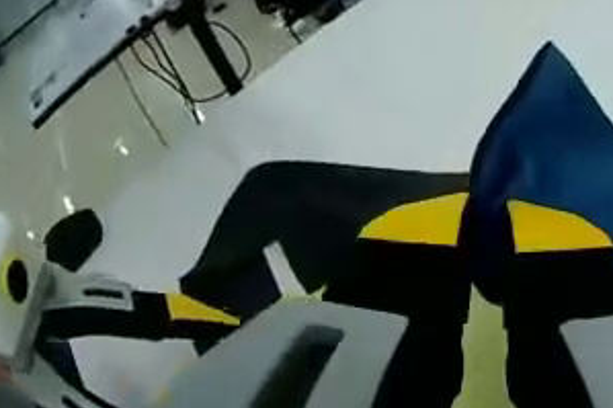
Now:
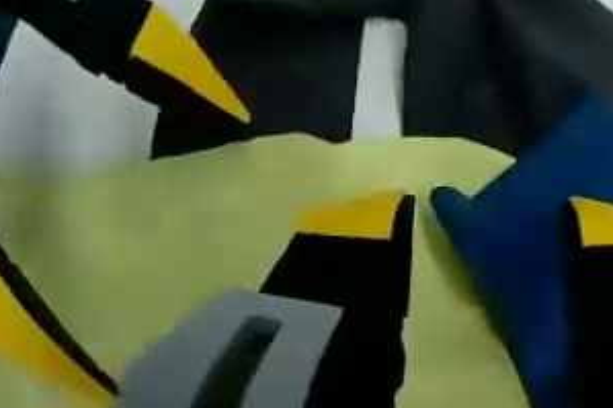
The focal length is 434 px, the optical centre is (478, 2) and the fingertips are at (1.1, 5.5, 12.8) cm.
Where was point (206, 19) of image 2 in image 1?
[187, 290]
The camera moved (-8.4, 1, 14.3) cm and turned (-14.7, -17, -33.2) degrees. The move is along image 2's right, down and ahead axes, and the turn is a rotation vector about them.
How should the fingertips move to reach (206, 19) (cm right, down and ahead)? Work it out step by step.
In image 1: (187, 290)
Lens distortion: too large to triangulate
Depth ≈ 17.7 cm
Right of the camera ≈ -12.9 cm
Down from the camera ≈ 0.8 cm
Offset = (right, down, depth) - fingertips = (-12.9, 0.8, 17.7) - (1.1, 5.5, 12.8) = (-14.0, -4.7, 4.9) cm
Is that point where the fingertips would close? no
